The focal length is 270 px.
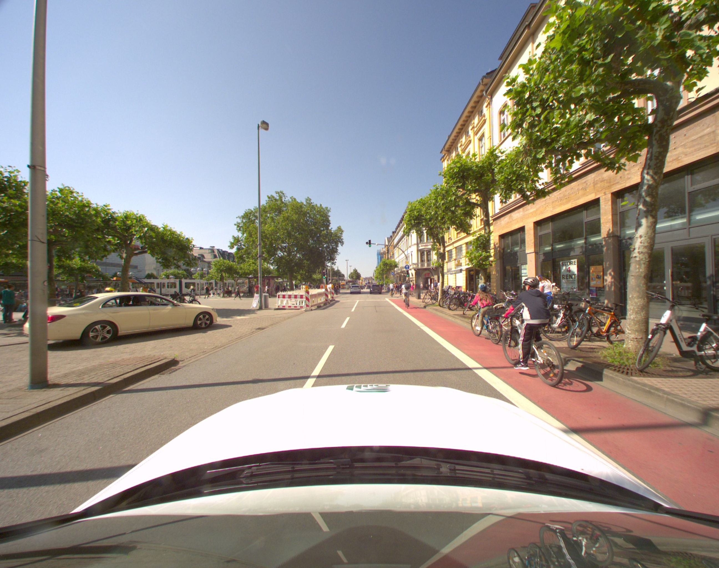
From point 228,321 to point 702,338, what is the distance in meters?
14.5

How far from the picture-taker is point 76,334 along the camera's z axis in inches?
286

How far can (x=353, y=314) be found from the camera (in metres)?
13.8

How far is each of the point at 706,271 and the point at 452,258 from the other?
71.2 ft

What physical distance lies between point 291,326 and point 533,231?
13485 millimetres

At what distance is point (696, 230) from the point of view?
7.63 metres

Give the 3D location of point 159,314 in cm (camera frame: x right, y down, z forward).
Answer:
(-686, 106, 898)

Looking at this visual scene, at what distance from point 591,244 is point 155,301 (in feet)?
57.6

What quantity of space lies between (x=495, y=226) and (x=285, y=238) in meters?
32.5

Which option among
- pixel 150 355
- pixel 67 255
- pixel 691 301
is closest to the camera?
pixel 691 301

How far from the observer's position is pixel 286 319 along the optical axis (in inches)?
509

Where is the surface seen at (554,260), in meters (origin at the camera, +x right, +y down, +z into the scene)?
(9.50, -1.07, 13.42)

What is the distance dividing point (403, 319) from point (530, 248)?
889cm

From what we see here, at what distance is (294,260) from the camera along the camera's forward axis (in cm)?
4614

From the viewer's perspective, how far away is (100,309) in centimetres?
776

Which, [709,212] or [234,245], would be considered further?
[234,245]

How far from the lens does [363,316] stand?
12658 millimetres

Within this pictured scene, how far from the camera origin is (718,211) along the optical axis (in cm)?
732

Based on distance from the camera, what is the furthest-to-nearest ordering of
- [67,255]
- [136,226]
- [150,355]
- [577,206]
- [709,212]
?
1. [67,255]
2. [136,226]
3. [577,206]
4. [709,212]
5. [150,355]

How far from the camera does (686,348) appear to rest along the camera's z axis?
4.40 m

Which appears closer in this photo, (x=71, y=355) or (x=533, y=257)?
(x=71, y=355)

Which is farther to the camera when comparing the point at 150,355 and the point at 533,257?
the point at 533,257

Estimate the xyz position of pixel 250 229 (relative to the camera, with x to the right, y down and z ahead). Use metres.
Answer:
(-17.08, -7.85, 40.34)
